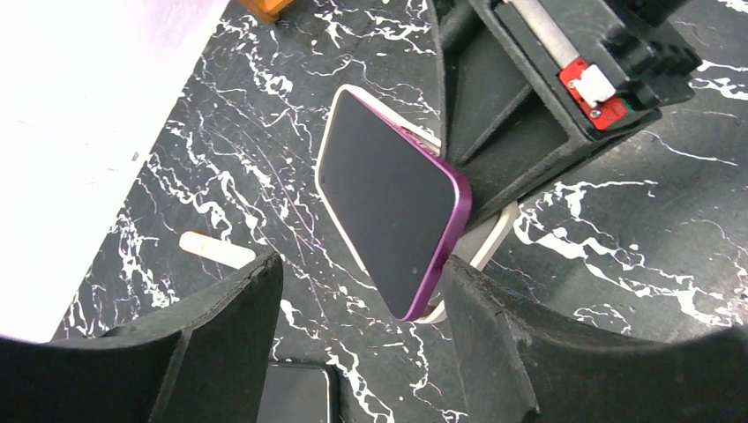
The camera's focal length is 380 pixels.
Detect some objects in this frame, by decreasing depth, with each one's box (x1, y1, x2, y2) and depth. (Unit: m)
1. beige stick: [179, 232, 257, 269]; 0.417 m
2. black smartphone: [257, 363, 339, 423]; 0.337 m

